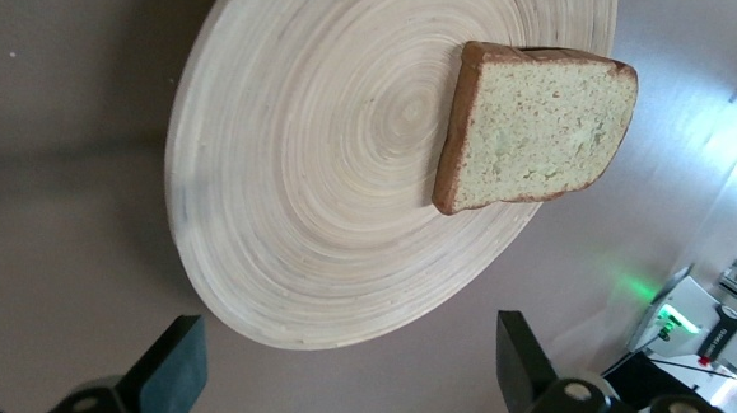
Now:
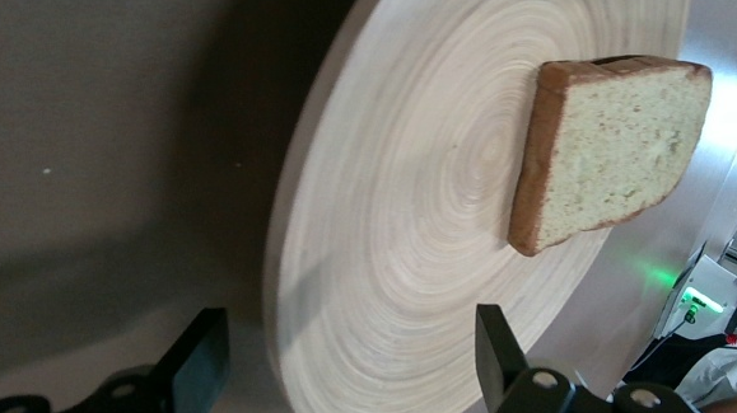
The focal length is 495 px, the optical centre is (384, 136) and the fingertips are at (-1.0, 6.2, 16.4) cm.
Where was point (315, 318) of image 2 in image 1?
[217, 211]
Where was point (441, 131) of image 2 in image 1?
[356, 83]
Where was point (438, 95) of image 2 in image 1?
[352, 51]
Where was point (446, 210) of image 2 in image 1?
[364, 157]
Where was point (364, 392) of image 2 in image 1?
[267, 292]
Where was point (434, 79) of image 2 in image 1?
[347, 35]
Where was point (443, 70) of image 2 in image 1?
[356, 29]
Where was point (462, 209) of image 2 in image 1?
[382, 160]
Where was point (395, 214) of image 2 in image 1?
[308, 147]
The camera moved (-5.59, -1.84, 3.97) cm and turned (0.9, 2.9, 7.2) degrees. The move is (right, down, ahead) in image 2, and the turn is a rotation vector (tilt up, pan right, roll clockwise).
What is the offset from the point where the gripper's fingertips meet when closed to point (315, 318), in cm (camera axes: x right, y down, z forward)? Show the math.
Same point in image 1: (217, 211)
Lens distortion: small
With the camera's turn undone = (217, 211) rotated by (-0.9, -2.9, -7.2) degrees = (200, 243)
Parallax in x = 200 - 315 = -115 px
Pixels from centre = 200 - 384 = -184 px
Depth = (focal length × move right - pixels from centre × move ahead) / parallax = (495 × (-5.59) - (-184) × 3.97) / (-115) = (-2767.05 - (-730.48)) / (-115) = -2036.57 / (-115) = 17.7 cm
Right of the camera = (x - centre x) × depth / focal length = (315 - 384) × 17.7 / 495 = -2.5 cm
Down from the camera = (y - centre y) × depth / focal length = (318 - 136) × 17.7 / 495 = 6.5 cm
From the fingertips = (right, down, depth) - fingertips = (-2.5, 6.5, 17.7) - (-1.0, 6.2, 16.4) = (-1.5, 0.3, 1.3) cm
Would closing now pinch that exact spot? maybe
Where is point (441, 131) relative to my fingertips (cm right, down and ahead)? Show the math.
Same point in image 1: (356, 83)
Lens distortion: small
With the camera's turn undone = (356, 83) rotated by (-0.9, -2.9, -7.2) degrees = (325, 96)
Parallax in x = 325 - 441 = -116 px
Pixels from centre = 325 - 384 = -59 px
Depth = (focal length × move right - pixels from centre × move ahead) / parallax = (495 × (-5.59) - (-59) × 3.97) / (-116) = (-2767.05 - (-234.23)) / (-116) = -2532.82 / (-116) = 21.8 cm
Right of the camera = (x - centre x) × depth / focal length = (441 - 384) × 21.8 / 495 = 2.5 cm
Down from the camera = (y - centre y) × depth / focal length = (131 - 136) × 21.8 / 495 = -0.2 cm
From the fingertips = (right, down, depth) - fingertips = (2.5, -0.2, 21.8) - (-1.0, 6.2, 16.4) = (3.5, -6.4, 5.4) cm
Would closing now pinch that exact spot? no
